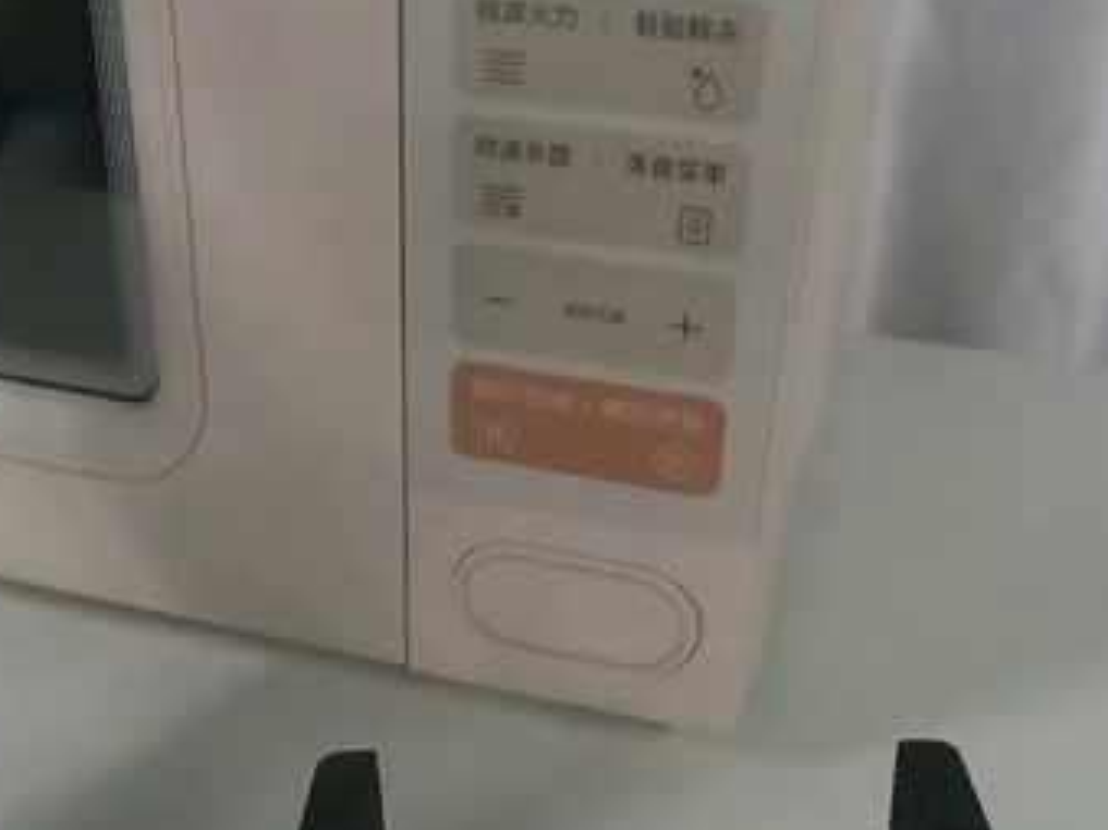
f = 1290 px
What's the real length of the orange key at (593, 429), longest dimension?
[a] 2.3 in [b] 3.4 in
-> [a]
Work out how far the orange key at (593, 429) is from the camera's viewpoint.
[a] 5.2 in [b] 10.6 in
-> [b]
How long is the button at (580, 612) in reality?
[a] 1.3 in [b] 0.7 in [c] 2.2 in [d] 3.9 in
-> [c]
